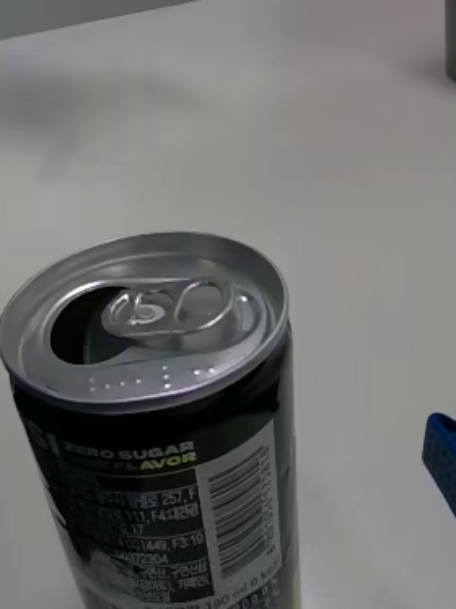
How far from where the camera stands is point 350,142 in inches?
17.22

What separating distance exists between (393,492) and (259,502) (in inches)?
3.85

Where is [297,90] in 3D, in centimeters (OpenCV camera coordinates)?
(5.9, -18.4, 54.3)

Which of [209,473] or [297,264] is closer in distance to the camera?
[209,473]

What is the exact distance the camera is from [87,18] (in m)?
1.666

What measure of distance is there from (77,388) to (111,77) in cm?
60.0

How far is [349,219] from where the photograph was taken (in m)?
0.346

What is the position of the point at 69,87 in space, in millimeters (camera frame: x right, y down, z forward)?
(-159, -219, 621)

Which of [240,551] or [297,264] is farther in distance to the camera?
[297,264]

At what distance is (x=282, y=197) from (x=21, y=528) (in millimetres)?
241

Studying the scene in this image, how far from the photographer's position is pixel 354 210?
0.355 meters

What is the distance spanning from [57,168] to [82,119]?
0.360ft

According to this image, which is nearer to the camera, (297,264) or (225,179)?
(297,264)

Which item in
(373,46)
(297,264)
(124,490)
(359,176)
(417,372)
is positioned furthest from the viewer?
(373,46)

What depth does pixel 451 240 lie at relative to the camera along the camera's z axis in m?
0.320

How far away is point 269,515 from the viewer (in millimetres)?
121

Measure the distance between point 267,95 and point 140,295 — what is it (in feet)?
1.514

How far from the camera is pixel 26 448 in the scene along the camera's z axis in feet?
0.736

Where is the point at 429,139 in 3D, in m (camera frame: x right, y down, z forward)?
(0.134, -0.111, 0.431)

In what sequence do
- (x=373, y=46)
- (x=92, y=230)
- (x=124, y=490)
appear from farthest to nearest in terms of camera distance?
(x=373, y=46)
(x=92, y=230)
(x=124, y=490)

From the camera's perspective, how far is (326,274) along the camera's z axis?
0.303 meters

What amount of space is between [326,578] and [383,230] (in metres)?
0.199

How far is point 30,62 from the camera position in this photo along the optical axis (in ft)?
2.388
